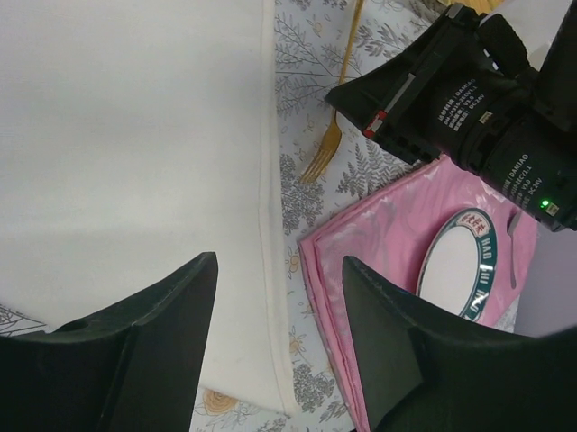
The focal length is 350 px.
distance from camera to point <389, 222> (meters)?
0.389 meters.
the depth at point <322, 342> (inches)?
14.9 inches.
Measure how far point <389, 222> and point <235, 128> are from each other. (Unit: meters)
0.205 meters.
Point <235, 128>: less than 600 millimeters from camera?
Yep.
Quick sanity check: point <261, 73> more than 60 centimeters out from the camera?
Nope.
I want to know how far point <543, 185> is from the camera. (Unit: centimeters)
18.0 centimeters.
